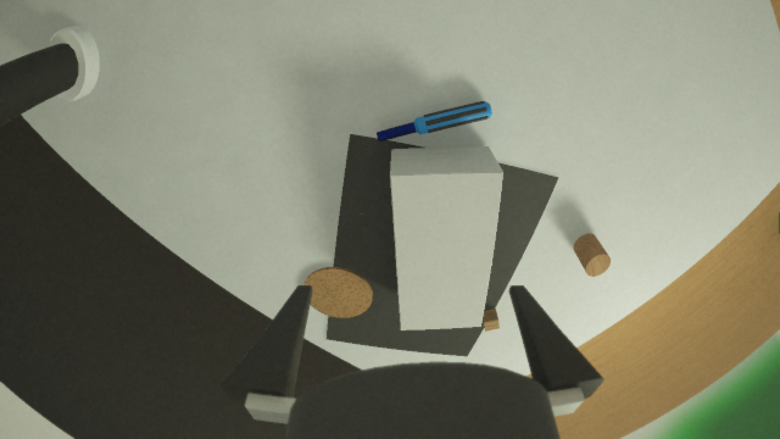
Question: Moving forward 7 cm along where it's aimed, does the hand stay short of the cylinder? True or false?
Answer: true

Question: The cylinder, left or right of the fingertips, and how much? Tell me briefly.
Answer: Best guess: 22.1 cm right.

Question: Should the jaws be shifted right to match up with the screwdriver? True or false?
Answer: true

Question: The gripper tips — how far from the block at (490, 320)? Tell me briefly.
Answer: It measures 33.5 cm.

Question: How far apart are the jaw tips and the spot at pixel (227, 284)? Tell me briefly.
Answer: That's about 38.7 cm.

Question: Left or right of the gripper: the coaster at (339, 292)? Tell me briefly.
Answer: For the coaster, it's left.

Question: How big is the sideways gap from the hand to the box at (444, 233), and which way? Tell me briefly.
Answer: Best guess: 3.9 cm right.

